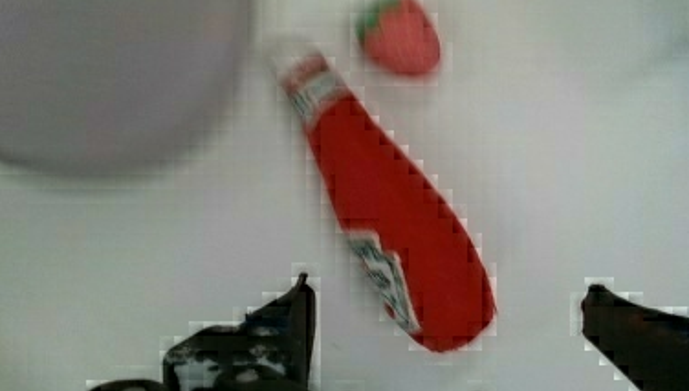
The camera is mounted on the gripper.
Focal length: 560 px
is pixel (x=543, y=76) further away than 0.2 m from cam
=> yes
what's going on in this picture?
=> a blurry view from a gripper shows a red bottle-shaped object on a pale surface, with a strawberry-like item above it, part of a round greyish object at the upper left and dark gripper fingers at the bottom.
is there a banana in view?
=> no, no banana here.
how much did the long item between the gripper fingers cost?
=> i can't tell its price from a photo.
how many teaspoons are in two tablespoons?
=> two us tablespoons make six teaspoons.
